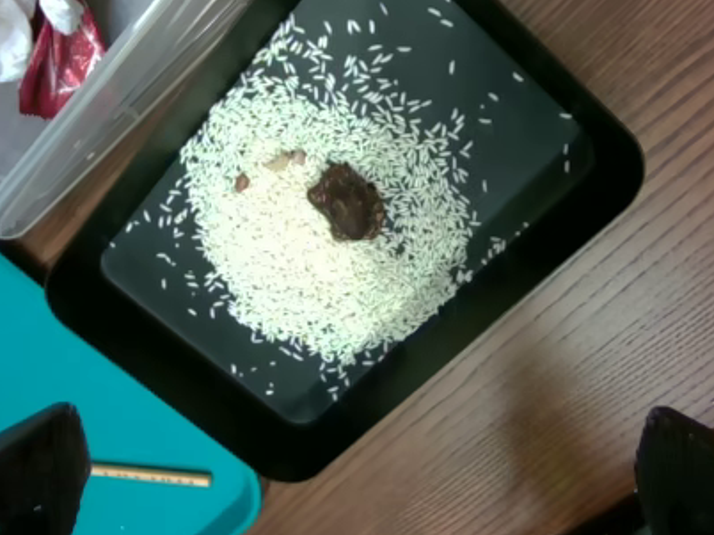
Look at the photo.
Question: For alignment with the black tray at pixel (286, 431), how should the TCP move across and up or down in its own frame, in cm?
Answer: Left 4.7 cm, then down 19.9 cm.

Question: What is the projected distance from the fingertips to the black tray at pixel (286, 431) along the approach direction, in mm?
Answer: 206 mm.

